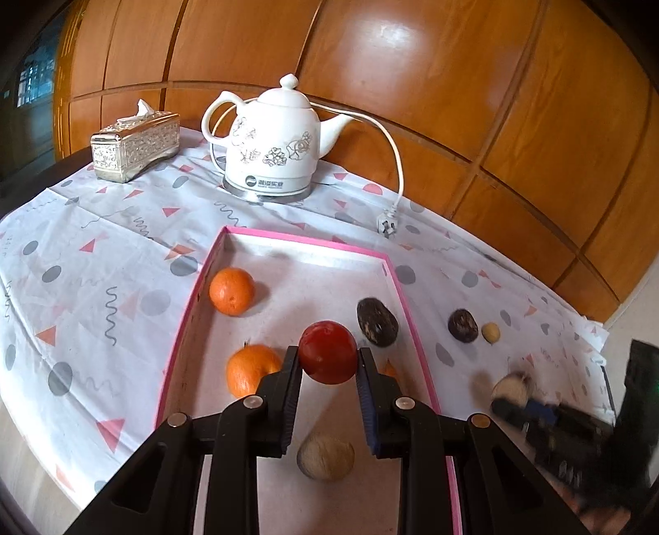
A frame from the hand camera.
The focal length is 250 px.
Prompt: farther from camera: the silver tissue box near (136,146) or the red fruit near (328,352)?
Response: The silver tissue box sits farther back.

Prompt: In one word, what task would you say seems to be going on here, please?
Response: Picking

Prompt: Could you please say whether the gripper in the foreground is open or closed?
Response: It is partly open, with its fingertips apart.

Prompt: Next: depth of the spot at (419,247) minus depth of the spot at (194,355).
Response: About 22.9cm further away.

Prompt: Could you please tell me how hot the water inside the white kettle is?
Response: I'm sorry, but the photo can't show the temperature of any water in the kettle.

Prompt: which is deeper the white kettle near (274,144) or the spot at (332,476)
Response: The more distant is the white kettle near (274,144).

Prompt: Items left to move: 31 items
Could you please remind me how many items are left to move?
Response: 31 items

